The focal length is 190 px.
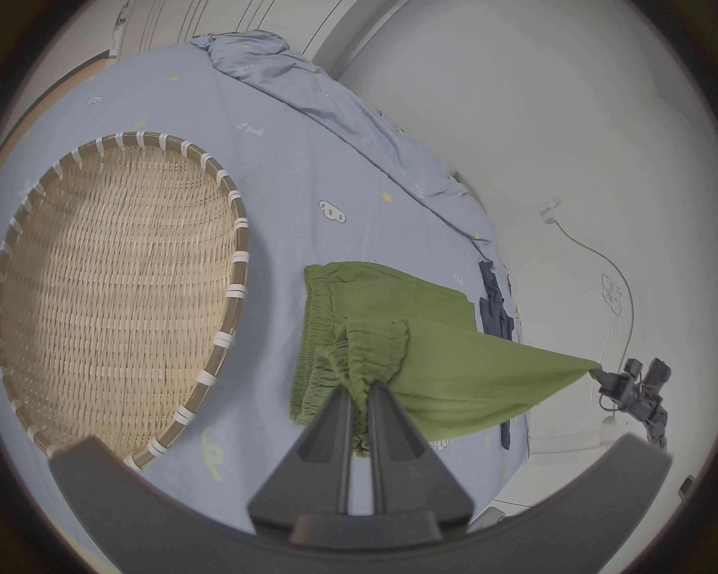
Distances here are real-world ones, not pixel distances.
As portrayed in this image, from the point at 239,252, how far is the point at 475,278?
0.72 meters

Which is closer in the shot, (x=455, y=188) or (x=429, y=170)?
(x=429, y=170)

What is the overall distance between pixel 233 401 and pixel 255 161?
12.78 inches

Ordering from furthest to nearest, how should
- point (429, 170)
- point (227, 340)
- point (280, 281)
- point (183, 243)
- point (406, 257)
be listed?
point (429, 170) > point (406, 257) > point (280, 281) > point (183, 243) > point (227, 340)

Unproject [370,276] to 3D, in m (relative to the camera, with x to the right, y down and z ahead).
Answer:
(0.017, -0.016, 0.294)

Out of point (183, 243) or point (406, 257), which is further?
point (406, 257)

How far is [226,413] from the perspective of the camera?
13.5 centimetres

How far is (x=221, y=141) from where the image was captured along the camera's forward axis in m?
0.22

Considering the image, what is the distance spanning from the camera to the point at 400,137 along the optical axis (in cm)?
57.3

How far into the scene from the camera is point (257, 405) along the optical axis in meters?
0.15

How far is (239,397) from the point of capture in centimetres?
14.8

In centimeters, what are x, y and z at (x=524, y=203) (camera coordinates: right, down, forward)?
(122.3, -62.2, 108.5)

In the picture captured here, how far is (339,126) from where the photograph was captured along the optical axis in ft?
1.37

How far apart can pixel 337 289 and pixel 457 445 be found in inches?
15.80

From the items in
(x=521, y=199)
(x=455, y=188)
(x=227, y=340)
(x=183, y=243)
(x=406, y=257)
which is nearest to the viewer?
(x=227, y=340)

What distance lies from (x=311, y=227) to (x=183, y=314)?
196 mm

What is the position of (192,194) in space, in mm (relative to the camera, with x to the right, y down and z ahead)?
(-168, -94, 144)

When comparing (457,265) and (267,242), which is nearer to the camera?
(267,242)

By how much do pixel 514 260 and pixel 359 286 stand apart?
1269mm

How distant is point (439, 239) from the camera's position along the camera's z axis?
54.2 centimetres

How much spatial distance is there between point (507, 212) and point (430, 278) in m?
1.38

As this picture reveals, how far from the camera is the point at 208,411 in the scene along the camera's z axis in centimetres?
12.6

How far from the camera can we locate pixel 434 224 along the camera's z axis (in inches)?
22.14
